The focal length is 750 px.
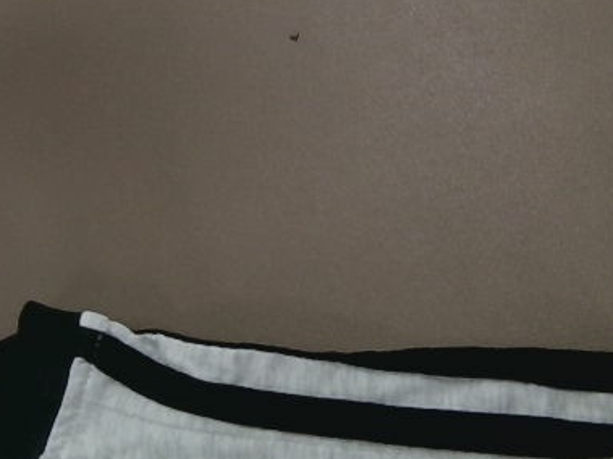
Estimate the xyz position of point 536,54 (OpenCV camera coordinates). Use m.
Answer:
(0.076, -0.059, 0.259)

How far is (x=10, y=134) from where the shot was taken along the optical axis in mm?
278

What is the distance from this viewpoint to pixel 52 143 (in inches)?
10.81

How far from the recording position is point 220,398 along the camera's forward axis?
0.23 meters

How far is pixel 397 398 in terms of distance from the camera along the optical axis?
224mm

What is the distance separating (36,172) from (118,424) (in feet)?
0.33

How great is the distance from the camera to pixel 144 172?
10.45 inches

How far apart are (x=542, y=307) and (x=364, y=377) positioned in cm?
5.8

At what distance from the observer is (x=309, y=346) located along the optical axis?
238 millimetres

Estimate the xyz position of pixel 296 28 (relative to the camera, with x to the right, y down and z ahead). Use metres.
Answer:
(-0.004, -0.074, 0.276)

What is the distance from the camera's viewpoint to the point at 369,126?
0.850ft

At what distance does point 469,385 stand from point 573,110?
0.10 m

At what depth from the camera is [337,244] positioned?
0.811 feet

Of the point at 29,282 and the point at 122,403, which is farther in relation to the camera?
the point at 29,282

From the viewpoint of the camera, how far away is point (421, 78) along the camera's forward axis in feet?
0.86

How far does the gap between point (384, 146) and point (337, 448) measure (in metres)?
0.10

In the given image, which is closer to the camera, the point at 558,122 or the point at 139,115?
the point at 558,122

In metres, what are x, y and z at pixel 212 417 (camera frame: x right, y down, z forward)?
(-0.029, 0.058, 0.229)

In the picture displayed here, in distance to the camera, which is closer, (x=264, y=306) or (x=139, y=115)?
(x=264, y=306)

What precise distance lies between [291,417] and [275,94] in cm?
11.4

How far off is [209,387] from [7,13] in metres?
0.18
